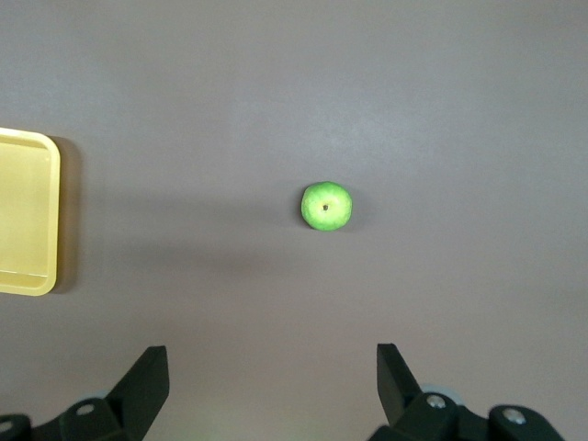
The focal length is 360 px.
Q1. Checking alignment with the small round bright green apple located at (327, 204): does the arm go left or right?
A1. Right.

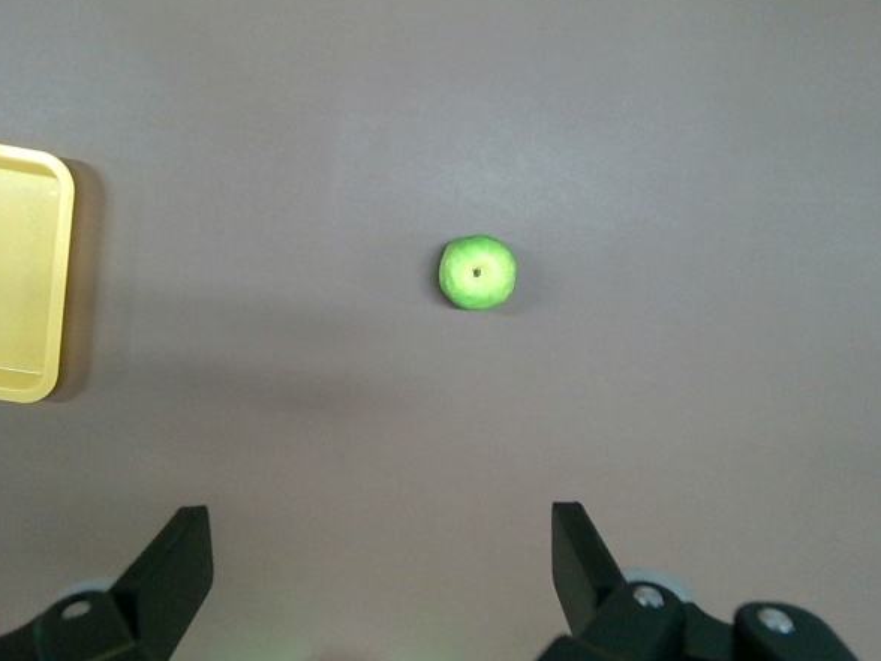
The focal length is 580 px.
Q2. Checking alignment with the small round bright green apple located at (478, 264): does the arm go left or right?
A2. Right.

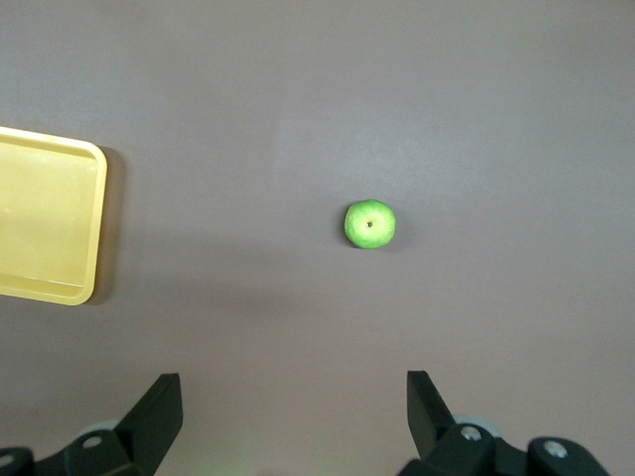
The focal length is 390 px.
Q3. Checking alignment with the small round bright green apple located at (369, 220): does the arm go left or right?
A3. Right.

